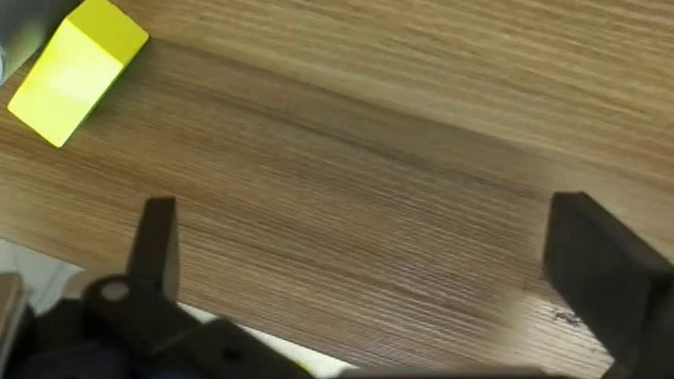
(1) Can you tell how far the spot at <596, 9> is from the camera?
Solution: 9.6 inches.
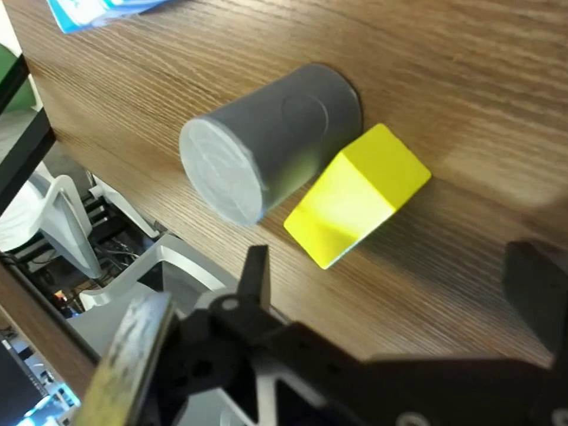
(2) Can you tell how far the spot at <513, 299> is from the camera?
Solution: 5.9 inches.
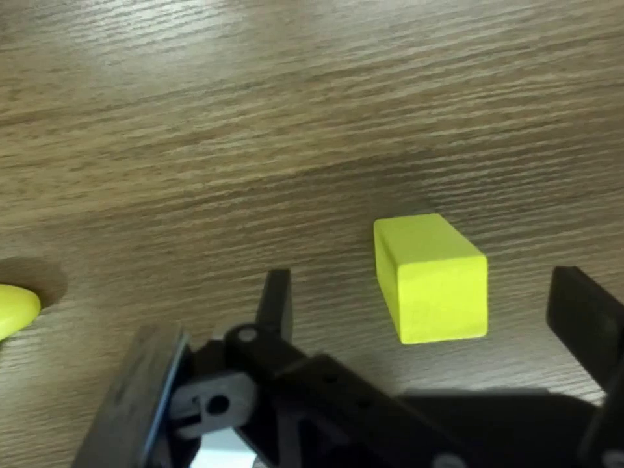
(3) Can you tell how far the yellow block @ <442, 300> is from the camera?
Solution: 5.8 inches.
